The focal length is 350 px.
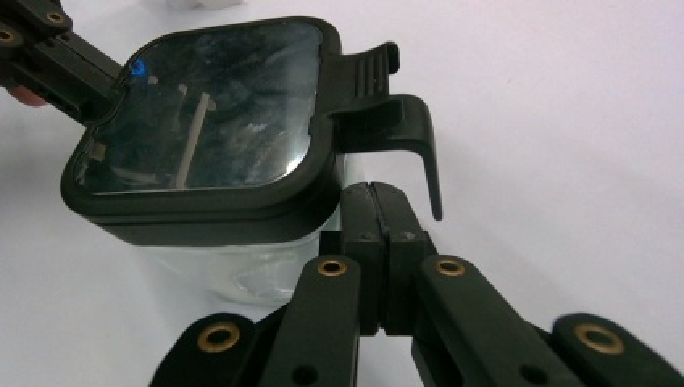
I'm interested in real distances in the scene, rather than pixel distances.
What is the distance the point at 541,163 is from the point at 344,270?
0.14 meters

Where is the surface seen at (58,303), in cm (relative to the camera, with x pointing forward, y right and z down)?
(16.8, -13.7, 5.4)

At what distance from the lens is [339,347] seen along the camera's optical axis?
51 millimetres

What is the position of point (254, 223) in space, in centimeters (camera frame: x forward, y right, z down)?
(8.8, -2.2, 0.8)

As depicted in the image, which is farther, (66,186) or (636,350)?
(66,186)

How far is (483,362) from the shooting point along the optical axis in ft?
0.16

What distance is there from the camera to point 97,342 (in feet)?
0.51

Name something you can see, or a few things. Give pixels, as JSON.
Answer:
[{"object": "black-framed lid", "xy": [200, 131]}]

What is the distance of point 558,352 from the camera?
5.6 cm

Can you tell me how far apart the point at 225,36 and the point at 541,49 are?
191mm

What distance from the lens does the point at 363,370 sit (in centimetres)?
13.3

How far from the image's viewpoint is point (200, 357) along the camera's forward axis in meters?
0.05

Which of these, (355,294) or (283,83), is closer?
(355,294)

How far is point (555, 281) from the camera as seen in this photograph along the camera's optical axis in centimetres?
14.0

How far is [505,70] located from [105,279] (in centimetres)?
24.7

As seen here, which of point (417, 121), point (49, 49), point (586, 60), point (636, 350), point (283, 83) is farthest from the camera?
point (586, 60)

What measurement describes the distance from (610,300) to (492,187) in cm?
6.3

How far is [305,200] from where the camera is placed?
3.52 inches
